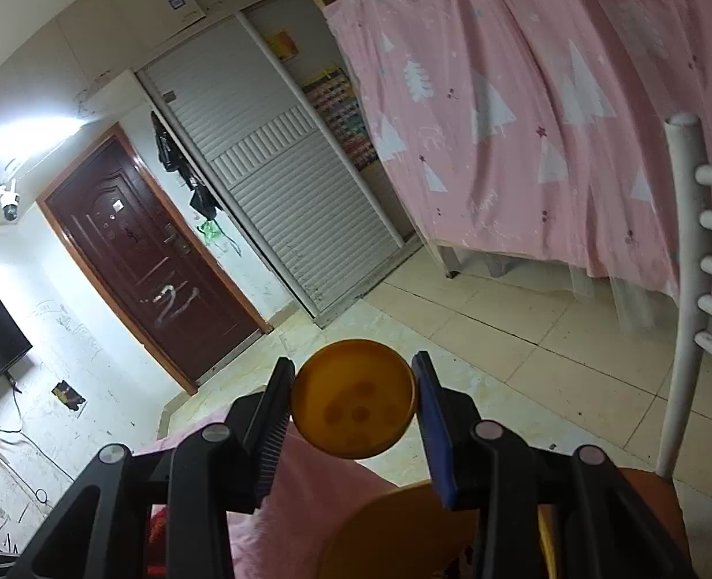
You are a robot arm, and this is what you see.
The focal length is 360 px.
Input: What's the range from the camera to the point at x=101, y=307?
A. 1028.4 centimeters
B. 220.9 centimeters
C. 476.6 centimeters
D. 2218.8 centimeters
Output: B
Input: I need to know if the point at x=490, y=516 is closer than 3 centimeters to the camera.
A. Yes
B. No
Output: B
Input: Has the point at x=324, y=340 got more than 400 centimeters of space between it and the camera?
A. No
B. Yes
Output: A
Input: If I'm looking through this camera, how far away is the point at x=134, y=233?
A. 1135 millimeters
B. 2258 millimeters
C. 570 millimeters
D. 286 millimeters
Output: B
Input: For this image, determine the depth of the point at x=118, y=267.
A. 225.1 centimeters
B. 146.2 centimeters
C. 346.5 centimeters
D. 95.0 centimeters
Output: A
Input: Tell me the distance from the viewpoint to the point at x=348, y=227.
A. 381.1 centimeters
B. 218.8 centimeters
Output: B
